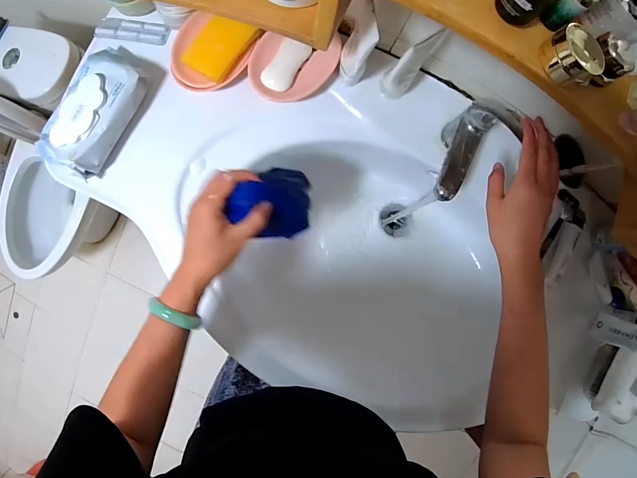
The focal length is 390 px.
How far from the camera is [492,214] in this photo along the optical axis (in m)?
0.398

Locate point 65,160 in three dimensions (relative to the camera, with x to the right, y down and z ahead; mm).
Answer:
(-355, -122, 459)

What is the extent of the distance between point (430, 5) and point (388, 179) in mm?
479

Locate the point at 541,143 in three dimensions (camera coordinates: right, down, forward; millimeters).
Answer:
(258, -112, 377)

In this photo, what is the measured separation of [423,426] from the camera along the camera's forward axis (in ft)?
1.835

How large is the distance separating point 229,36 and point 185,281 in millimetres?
349

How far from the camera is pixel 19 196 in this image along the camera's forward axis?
102.4 centimetres

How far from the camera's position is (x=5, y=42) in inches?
24.07

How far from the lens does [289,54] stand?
0.503 m

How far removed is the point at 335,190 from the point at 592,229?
1.634 ft

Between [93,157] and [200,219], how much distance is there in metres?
0.230

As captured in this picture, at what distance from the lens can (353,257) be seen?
663 mm

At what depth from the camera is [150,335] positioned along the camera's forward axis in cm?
36.1

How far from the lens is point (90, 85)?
1.480 ft

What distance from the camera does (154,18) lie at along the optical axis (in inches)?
20.27

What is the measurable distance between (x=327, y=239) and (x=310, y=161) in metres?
0.147

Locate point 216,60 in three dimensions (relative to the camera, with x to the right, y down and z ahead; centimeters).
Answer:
(-13.1, -25.1, 48.0)

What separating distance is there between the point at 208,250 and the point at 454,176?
32.0cm
